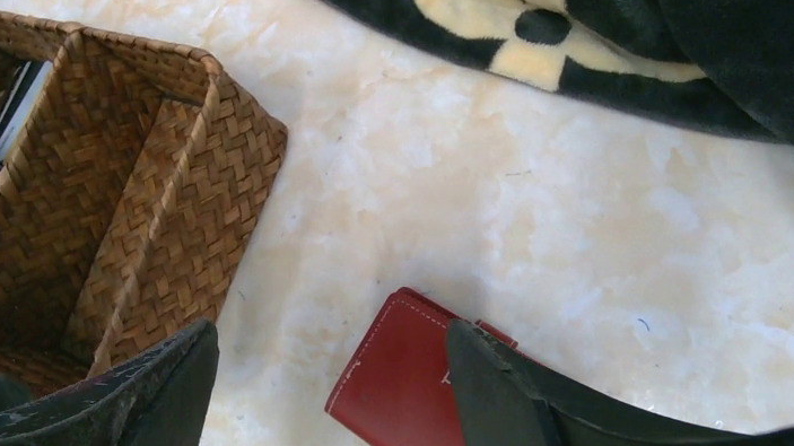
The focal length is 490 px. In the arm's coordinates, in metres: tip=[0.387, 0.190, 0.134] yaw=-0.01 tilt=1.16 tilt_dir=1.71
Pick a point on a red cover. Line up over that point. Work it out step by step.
Red cover: at (391, 403)
Where the gripper would land: (399, 353)
Error right in the image ≈ -0.005 m
Error up in the image ≈ -0.023 m
Image right, in the arm's axes = (cos(yaw), sin(yaw)) = (cos(-0.01), sin(-0.01)) = (1.000, -0.010)
Image up, in the arm's axes = (-sin(yaw), cos(yaw)) = (0.010, 1.000)
Move = error right · image right + error up · image up = -0.005 · (1.000, -0.010) + (-0.023) · (0.010, 1.000) = (-0.005, -0.023) m
Target = tip + move = (0.387, 0.190) + (-0.005, -0.023) = (0.382, 0.167) m
Length of the move = √((-0.005)² + (-0.023)²) = 0.024 m
Already lined up (within 0.02 m)? 0.024 ≥ 0.02, so no
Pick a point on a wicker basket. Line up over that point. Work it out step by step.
Wicker basket: at (136, 177)
Where the gripper would land: (399, 353)
Error right in the image ≈ -0.182 m
Error up in the image ≈ 0.122 m
Image right, in the arm's axes = (cos(yaw), sin(yaw)) = (cos(-0.01), sin(-0.01)) = (1.000, -0.010)
Image up, in the arm's axes = (-sin(yaw), cos(yaw)) = (0.010, 1.000)
Move = error right · image right + error up · image up = -0.182 · (1.000, -0.010) + 0.122 · (0.010, 1.000) = (-0.181, 0.124) m
Target = tip + move = (0.387, 0.190) + (-0.181, 0.124) = (0.206, 0.314) m
Length of the move = √((-0.181)² + 0.124²) = 0.219 m
Already lined up (within 0.02 m)? 0.219 ≥ 0.02, so no
